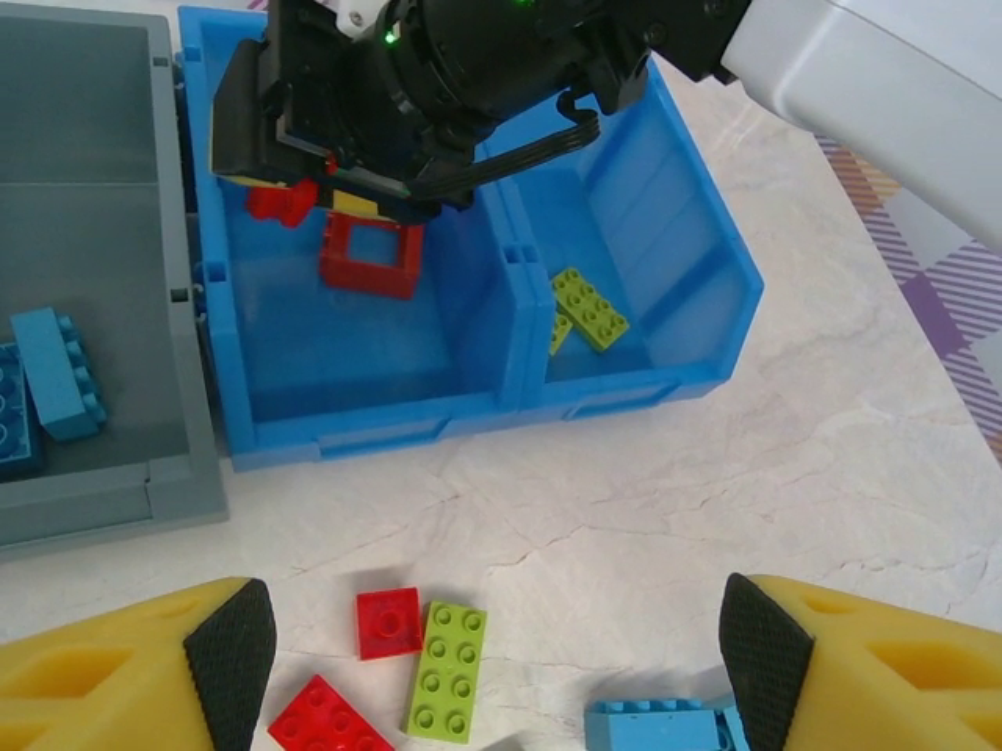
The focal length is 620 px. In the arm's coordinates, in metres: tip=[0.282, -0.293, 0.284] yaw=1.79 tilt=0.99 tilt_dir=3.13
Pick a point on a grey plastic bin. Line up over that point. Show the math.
Grey plastic bin: at (91, 194)
Spot straight below the gripper: (334, 680)
Gap right in the picture: about -0.180 m
Gap up in the picture: about 0.275 m
Picture right, in the arm's axes = (cos(yaw), sin(yaw)) = (cos(1.79), sin(1.79)) = (-0.217, 0.976)
Picture up, in the arm's axes = (-sin(yaw), cos(yaw)) = (-0.976, -0.217)
Move = gap right * picture right + gap up * picture up = -0.180 * (-0.217, 0.976) + 0.275 * (-0.976, -0.217) = (-0.229, -0.235) m
Target = tip + move = (0.282, -0.293) + (-0.229, -0.235) = (0.053, -0.528) m
Length of the move = sqrt((-0.229)^2 + (-0.235)^2) = 0.328 m
Lined up before the move (within 0.02 m)? 0.328 >= 0.02, so no
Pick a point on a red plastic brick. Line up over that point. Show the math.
Red plastic brick: at (387, 614)
Spot straight below the gripper: (334, 680)
Gap right in the picture: about 0.023 m
Gap up in the picture: about 0.032 m
Picture right, in the arm's axes = (cos(yaw), sin(yaw)) = (cos(1.79), sin(1.79)) = (-0.217, 0.976)
Picture up, in the arm's axes = (-sin(yaw), cos(yaw)) = (-0.976, -0.217)
Move = gap right * picture right + gap up * picture up = 0.023 * (-0.217, 0.976) + 0.032 * (-0.976, -0.217) = (-0.036, 0.016) m
Target = tip + move = (0.282, -0.293) + (-0.036, 0.016) = (0.246, -0.277) m
Length of the move = sqrt((-0.036)^2 + 0.016^2) = 0.039 m
Lined up before the move (within 0.02 m)? 0.039 >= 0.02, so no
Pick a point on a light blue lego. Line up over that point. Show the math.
Light blue lego: at (60, 382)
Spot straight below the gripper: (334, 680)
Gap right in the picture: about -0.150 m
Gap up in the picture: about 0.132 m
Picture right, in the arm's axes = (cos(yaw), sin(yaw)) = (cos(1.79), sin(1.79)) = (-0.217, 0.976)
Picture up, in the arm's axes = (-sin(yaw), cos(yaw)) = (-0.976, -0.217)
Move = gap right * picture right + gap up * picture up = -0.150 * (-0.217, 0.976) + 0.132 * (-0.976, -0.217) = (-0.096, -0.175) m
Target = tip + move = (0.282, -0.293) + (-0.096, -0.175) = (0.186, -0.468) m
Length of the move = sqrt((-0.096)^2 + (-0.175)^2) = 0.200 m
Lined up before the move (within 0.02 m)? 0.200 >= 0.02, so no
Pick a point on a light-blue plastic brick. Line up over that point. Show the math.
Light-blue plastic brick: at (674, 723)
Spot straight below the gripper: (334, 680)
Gap right in the picture: about 0.176 m
Gap up in the picture: about -0.021 m
Picture right, in the arm's axes = (cos(yaw), sin(yaw)) = (cos(1.79), sin(1.79)) = (-0.217, 0.976)
Picture up, in the arm's axes = (-sin(yaw), cos(yaw)) = (-0.976, -0.217)
Move = gap right * picture right + gap up * picture up = 0.176 * (-0.217, 0.976) + (-0.021) * (-0.976, -0.217) = (-0.018, 0.176) m
Target = tip + move = (0.282, -0.293) + (-0.018, 0.176) = (0.264, -0.117) m
Length of the move = sqrt((-0.018)^2 + 0.176^2) = 0.177 m
Lined up before the move (within 0.02 m)? 0.177 >= 0.02, so no
